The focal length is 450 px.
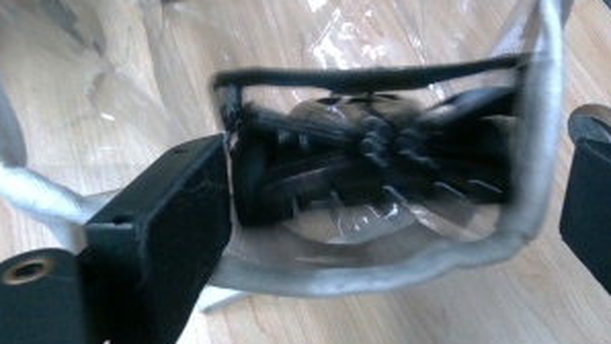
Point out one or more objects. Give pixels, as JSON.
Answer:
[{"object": "piping", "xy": [534, 82]}]

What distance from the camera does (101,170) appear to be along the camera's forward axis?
0.30 metres

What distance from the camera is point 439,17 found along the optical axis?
33.8 centimetres

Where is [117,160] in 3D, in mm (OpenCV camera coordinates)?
(-121, -8, 302)

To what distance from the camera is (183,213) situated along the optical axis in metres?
0.08

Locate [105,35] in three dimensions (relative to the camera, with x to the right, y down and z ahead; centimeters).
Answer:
(-15.0, -10.3, 34.6)

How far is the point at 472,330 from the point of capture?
0.807 feet

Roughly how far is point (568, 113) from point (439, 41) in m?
0.11

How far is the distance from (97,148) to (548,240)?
295mm

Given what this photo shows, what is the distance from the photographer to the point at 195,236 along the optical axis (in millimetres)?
84

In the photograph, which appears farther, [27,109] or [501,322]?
[27,109]

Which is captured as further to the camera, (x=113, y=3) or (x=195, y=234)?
(x=113, y=3)

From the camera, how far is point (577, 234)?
0.09 metres

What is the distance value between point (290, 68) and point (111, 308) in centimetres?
26.9

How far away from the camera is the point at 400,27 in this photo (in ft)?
1.10

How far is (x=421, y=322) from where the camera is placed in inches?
9.82

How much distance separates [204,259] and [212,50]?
274 mm
